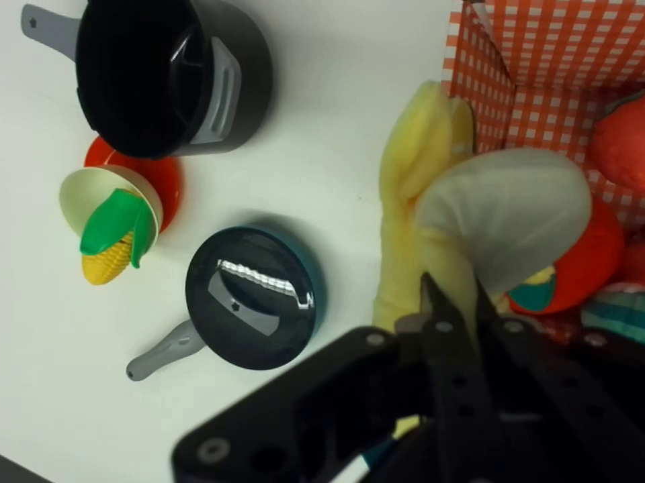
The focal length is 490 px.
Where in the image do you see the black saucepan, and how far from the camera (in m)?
(159, 80), 0.394 m

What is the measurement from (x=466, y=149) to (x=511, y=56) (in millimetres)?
130

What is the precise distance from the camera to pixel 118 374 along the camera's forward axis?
0.495m

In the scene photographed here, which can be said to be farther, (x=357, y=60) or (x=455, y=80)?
(x=357, y=60)

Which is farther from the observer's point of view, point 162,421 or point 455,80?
point 162,421

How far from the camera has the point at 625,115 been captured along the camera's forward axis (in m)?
0.259

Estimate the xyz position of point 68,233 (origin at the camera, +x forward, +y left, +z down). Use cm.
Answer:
(48.5, 23.9, -0.8)

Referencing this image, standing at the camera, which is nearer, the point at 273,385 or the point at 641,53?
the point at 273,385

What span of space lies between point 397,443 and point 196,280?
32.6cm

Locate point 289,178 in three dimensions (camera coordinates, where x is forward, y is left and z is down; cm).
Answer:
(39.0, 2.6, -4.9)

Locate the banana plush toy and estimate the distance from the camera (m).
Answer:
(475, 205), 0.149 m

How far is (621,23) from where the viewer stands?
22.0 centimetres

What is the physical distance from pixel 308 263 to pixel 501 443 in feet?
0.980

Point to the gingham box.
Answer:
(557, 57)

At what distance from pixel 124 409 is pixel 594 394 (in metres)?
0.498

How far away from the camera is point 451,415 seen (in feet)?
0.284

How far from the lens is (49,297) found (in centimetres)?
51.1

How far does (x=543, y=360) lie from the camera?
0.103m

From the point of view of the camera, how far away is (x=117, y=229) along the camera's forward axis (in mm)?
390

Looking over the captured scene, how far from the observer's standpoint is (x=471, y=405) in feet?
0.293
